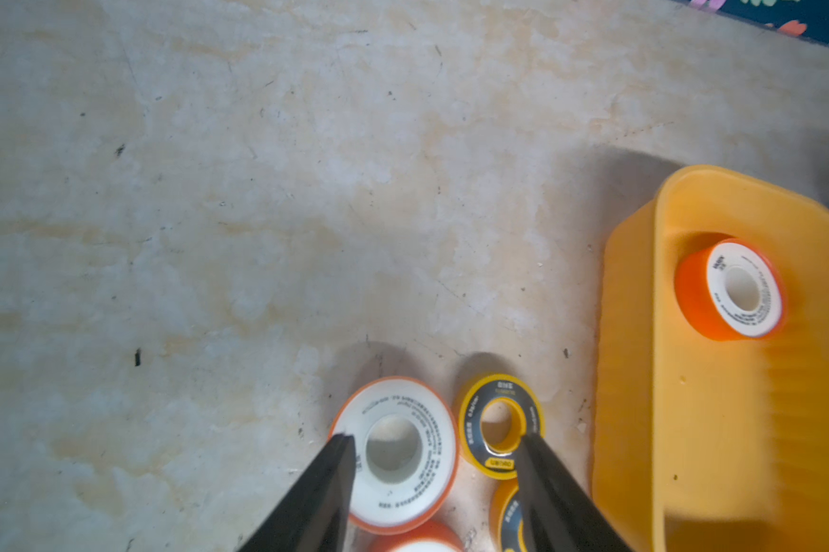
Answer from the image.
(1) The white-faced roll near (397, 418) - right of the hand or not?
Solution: no
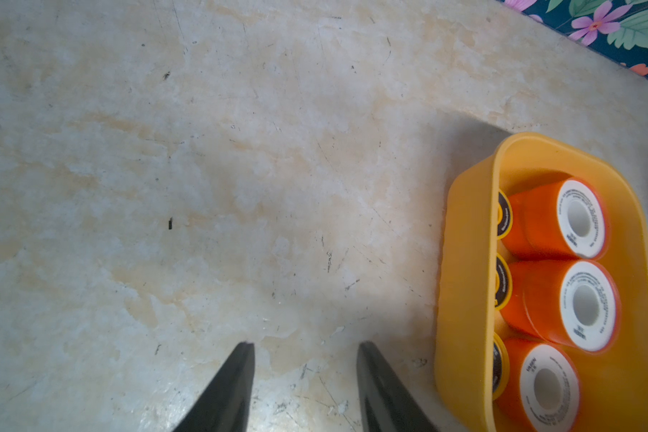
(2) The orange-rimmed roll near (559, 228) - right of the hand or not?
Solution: yes
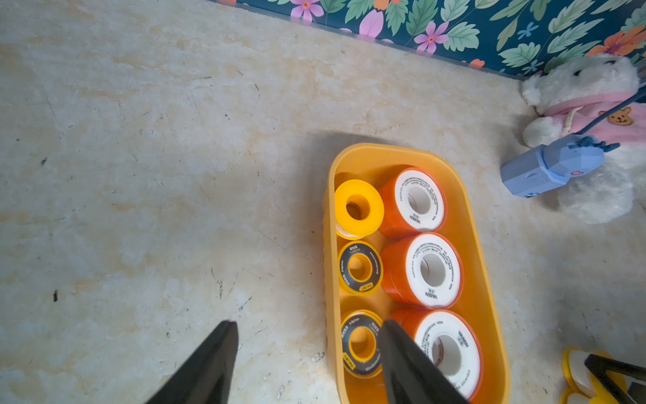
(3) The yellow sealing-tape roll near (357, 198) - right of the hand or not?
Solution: yes
